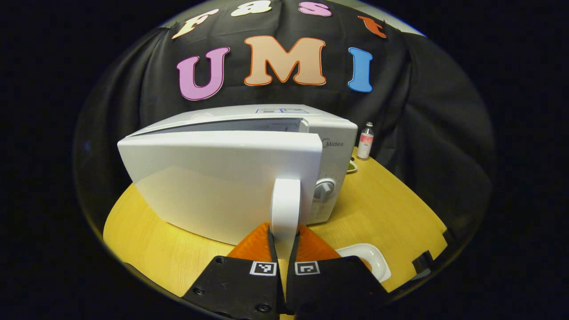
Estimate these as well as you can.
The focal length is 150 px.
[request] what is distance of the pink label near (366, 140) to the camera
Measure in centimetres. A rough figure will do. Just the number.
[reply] 53
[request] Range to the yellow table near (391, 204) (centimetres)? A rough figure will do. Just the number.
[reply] 32
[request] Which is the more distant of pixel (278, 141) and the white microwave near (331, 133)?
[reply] white microwave near (331, 133)
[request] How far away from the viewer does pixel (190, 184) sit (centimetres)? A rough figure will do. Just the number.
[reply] 13
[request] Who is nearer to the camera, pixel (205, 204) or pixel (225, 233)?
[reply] pixel (205, 204)
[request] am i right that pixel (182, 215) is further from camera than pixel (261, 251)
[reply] Yes.
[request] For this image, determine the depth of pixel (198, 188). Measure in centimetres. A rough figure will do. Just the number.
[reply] 14
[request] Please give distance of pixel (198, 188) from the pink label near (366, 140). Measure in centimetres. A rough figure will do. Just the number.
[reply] 61
